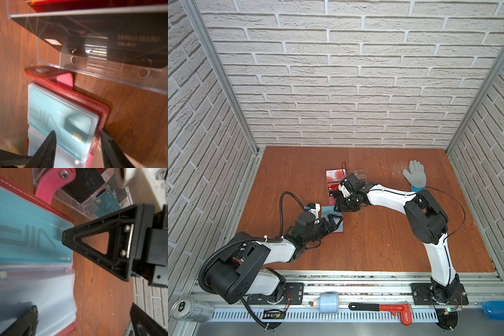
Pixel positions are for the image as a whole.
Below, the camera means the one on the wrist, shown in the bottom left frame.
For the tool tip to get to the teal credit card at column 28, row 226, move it 5.9cm to the left, 6.9cm up and 4.3cm forward.
